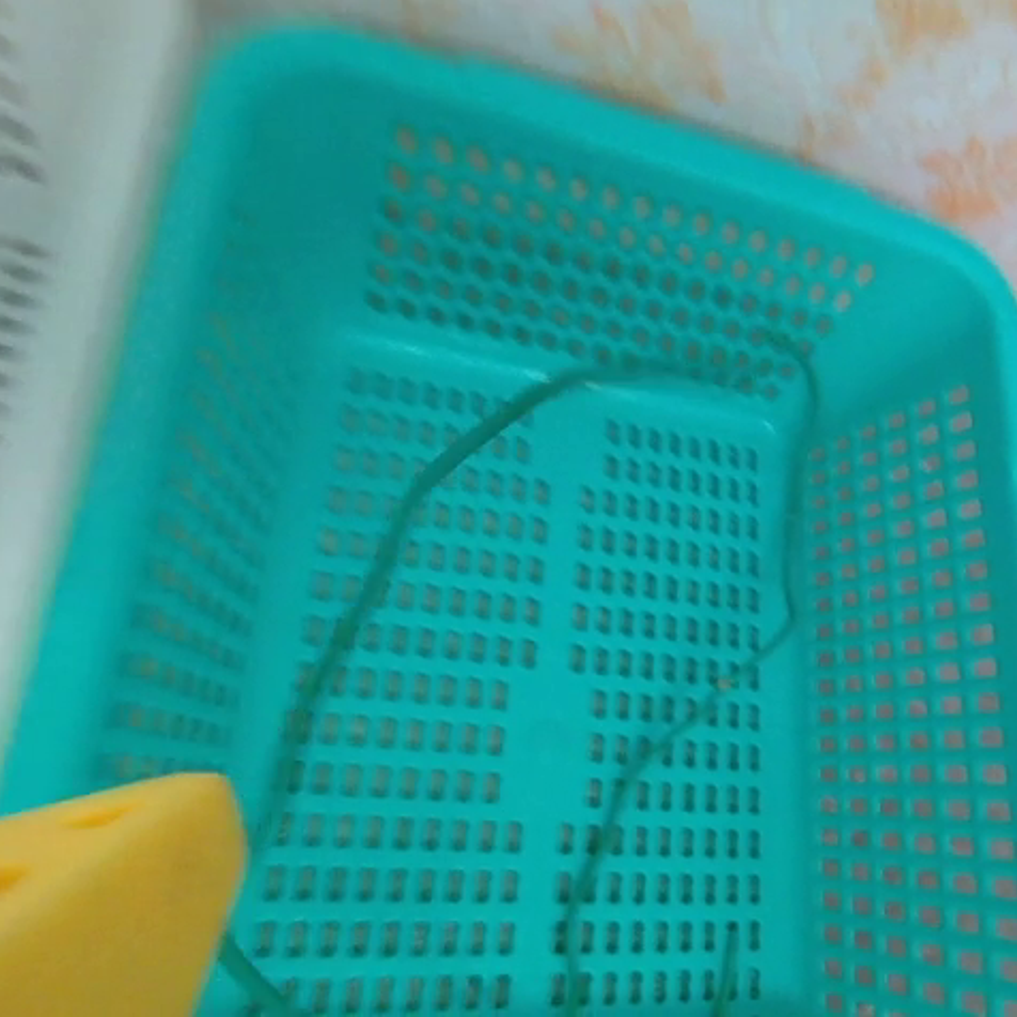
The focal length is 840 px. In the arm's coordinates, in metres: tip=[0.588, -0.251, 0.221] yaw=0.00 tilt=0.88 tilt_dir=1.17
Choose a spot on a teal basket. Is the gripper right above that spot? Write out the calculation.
Teal basket: at (407, 236)
Spot straight below the gripper: (382, 811)
Gap right in the image ~ -0.014 m, after correcting for the viewing angle (in raw pixels, the point is right of the landing spot)
Gap up in the image ~ 0.177 m
Image right, in the arm's axes = (cos(yaw), sin(yaw)) = (cos(0.00), sin(0.00)) = (1.000, 0.000)
Image up, in the arm's axes = (-sin(yaw), cos(yaw)) = (0.000, 1.000)
Move = gap right * image right + gap up * image up = -0.014 * (1.000, 0.000) + 0.177 * (0.000, 1.000) = (-0.014, 0.177) m
Target = tip + move = (0.588, -0.251) + (-0.014, 0.177) = (0.574, -0.074) m
Length of the move = sqrt((-0.014)**2 + 0.177**2) = 0.178 m
Lined up (within 0.02 m)? 0.178 >= 0.02, so no
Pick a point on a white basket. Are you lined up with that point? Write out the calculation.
White basket: at (65, 75)
Spot straight below the gripper: (382, 811)
Gap right in the image ~ -0.103 m
Gap up in the image ~ 0.170 m
Image right, in the arm's axes = (cos(yaw), sin(yaw)) = (cos(0.00), sin(0.00)) = (1.000, 0.000)
Image up, in the arm's axes = (-sin(yaw), cos(yaw)) = (0.000, 1.000)
Move = gap right * image right + gap up * image up = -0.103 * (1.000, 0.000) + 0.170 * (0.000, 1.000) = (-0.103, 0.170) m
Target = tip + move = (0.588, -0.251) + (-0.103, 0.170) = (0.485, -0.081) m
Length of the move = sqrt((-0.103)**2 + 0.170**2) = 0.199 m
Lined up (within 0.02 m)? 0.199 >= 0.02, so no
